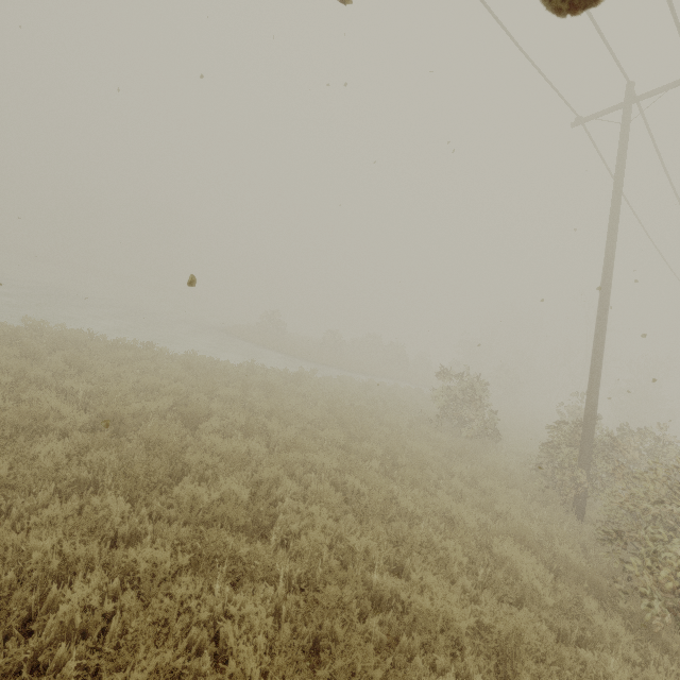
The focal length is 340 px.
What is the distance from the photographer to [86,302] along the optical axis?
23.8 meters

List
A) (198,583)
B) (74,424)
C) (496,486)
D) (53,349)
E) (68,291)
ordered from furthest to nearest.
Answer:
(68,291) → (53,349) → (496,486) → (74,424) → (198,583)

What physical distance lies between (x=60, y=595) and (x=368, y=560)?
11.5 feet

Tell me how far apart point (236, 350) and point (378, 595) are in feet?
63.1

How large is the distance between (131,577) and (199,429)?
437cm

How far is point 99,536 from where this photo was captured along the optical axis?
3.90m

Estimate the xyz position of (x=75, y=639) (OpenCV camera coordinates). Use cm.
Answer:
(-238, 269, 306)

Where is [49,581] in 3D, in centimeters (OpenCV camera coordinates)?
(-282, 234, 329)

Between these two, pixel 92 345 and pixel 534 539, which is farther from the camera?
pixel 92 345

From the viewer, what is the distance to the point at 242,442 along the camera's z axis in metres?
7.38

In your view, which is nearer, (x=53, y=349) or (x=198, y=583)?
(x=198, y=583)

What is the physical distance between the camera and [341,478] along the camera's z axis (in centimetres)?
719

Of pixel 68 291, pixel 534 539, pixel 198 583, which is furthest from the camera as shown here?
pixel 68 291

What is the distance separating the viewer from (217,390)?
10.9 metres

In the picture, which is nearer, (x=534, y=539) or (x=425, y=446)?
(x=534, y=539)

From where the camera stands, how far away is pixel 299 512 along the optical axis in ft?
19.6

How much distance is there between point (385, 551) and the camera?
15.4 feet

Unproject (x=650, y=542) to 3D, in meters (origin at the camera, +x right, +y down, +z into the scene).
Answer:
(4.84, 3.15, 5.29)

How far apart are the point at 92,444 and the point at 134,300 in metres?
34.6

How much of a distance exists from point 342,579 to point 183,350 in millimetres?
16244
